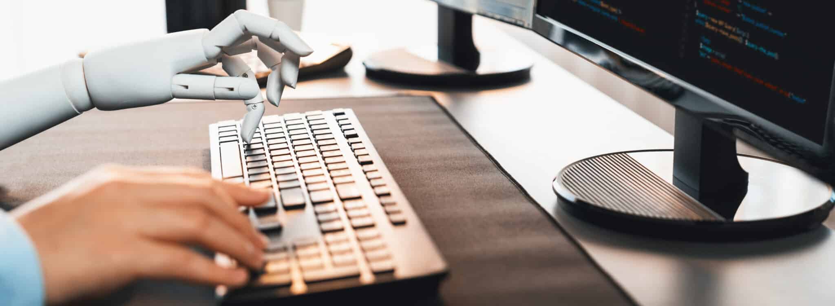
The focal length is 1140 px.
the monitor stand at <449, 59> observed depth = 143 centimeters
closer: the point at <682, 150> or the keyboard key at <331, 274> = the keyboard key at <331, 274>
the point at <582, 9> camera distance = 107 centimeters
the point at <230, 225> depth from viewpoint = 79 centimeters
